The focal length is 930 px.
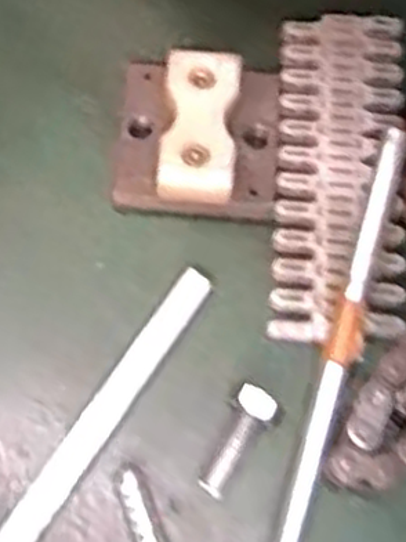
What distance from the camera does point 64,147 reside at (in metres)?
0.404

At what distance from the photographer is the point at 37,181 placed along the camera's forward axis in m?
0.400

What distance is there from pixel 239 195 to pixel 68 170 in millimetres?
75

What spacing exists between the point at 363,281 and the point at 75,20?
18.0 centimetres

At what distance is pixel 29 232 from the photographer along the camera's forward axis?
39.3 cm

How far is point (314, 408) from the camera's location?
1.209ft

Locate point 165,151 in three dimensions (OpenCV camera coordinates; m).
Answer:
(-0.015, -0.048, 0.373)

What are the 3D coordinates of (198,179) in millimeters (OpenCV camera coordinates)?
(-2, -37, 374)

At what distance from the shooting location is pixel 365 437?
0.339 m

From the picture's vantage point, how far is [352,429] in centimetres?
34.0

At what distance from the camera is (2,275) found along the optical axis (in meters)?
0.389

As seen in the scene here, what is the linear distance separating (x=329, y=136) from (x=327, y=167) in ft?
0.048

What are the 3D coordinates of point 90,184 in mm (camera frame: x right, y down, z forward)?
(-48, -37, 398)

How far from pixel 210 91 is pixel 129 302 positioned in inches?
3.63

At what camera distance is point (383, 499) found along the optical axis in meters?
0.366

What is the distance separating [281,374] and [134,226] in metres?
0.084

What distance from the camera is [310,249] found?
37.9 cm
